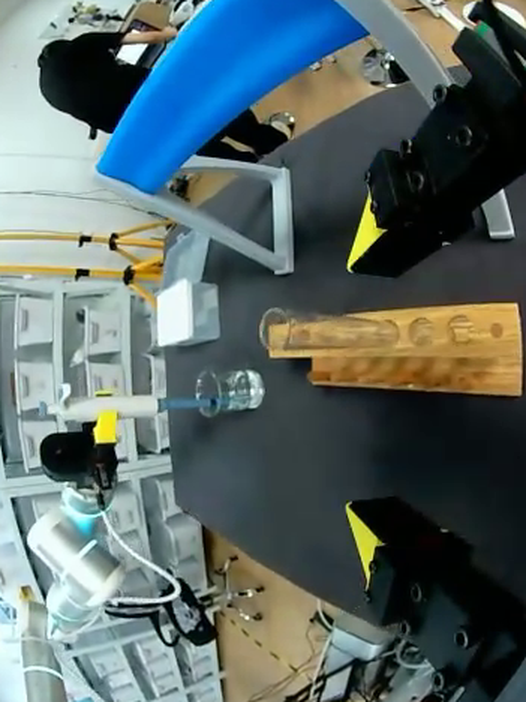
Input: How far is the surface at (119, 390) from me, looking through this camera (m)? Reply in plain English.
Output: The depth is 1.685 meters.
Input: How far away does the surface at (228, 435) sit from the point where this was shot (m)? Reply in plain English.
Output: Its depth is about 0.537 meters.
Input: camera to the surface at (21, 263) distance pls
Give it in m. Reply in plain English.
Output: The surface at (21, 263) sits about 1.679 meters away.
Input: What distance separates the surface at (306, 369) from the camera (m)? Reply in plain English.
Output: The depth is 0.406 meters.
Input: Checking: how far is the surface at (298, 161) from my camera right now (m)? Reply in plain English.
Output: 0.403 meters, roughly.
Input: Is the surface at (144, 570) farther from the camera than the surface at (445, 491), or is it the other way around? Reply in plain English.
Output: I think the surface at (144, 570).
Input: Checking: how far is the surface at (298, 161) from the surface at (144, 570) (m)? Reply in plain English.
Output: That's roughly 2.365 meters.
